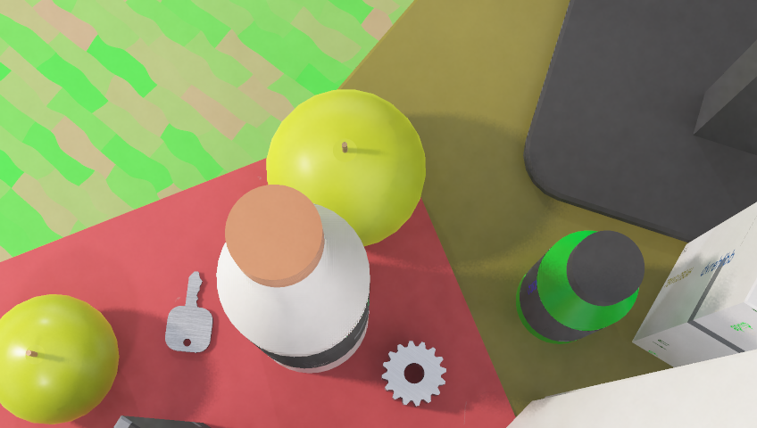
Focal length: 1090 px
Q1. How far is the key at (189, 322) from me, looking through this camera (millimeters)?
A1. 557 mm

Q2. The bottle at (294, 279) vs the spot at pixel (364, 266): is the first one nearer the camera?
A2. Yes

Q3. So how much further back is the gear at (418, 360) than the spot at pixel (286, 344), then (millimeters)?
A3. 125 mm

Q4. Is the spot at pixel (207, 413) set back farther from the camera than the spot at pixel (17, 74)?
A4. No

Q5. Range to the spot at pixel (37, 242) (millimeters)?
A5. 1204 mm

Q6. The spot at pixel (570, 328) is how far from the camera (millimeters)?
A6. 492 mm

Q7. Distance of the gear at (418, 360) relative to the key at (189, 322) (millimeters)?
A7. 119 mm

